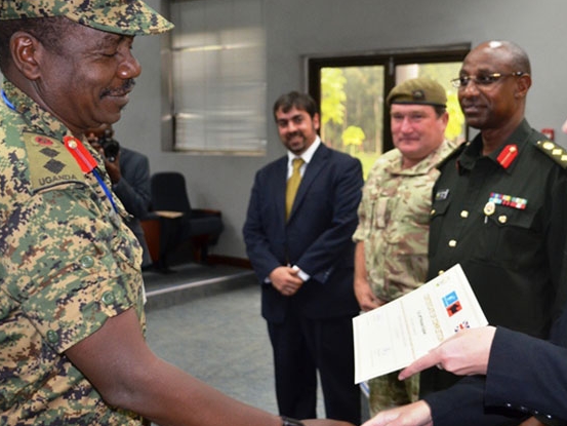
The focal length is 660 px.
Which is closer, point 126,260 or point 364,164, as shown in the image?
point 126,260

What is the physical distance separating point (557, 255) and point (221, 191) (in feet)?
18.5

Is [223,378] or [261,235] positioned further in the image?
[223,378]

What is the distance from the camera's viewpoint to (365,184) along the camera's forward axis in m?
3.00

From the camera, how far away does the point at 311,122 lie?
10.4 feet

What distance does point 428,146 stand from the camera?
2.68m

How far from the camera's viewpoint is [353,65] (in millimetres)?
6238

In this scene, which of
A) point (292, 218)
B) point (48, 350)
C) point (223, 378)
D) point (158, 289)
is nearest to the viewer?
point (48, 350)

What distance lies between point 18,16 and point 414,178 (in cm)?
183

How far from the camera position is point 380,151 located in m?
6.11

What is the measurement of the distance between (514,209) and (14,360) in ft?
4.45

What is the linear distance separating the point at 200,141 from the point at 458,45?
11.0 ft

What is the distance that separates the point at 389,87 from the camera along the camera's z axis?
5.95 metres

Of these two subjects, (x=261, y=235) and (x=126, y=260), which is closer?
(x=126, y=260)

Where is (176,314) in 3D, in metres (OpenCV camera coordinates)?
(-0.89, 0.86, 5.65)

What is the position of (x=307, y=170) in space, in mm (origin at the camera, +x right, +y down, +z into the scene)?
(113, -198, 3114)

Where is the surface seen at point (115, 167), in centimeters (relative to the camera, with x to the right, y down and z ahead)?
(-84, -23, 341)

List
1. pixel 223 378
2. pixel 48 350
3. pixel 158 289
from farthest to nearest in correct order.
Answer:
pixel 158 289 → pixel 223 378 → pixel 48 350

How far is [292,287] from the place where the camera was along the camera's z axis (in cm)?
295

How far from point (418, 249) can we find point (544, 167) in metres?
0.73

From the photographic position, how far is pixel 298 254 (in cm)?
310

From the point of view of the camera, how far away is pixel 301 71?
655 cm

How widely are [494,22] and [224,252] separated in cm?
369
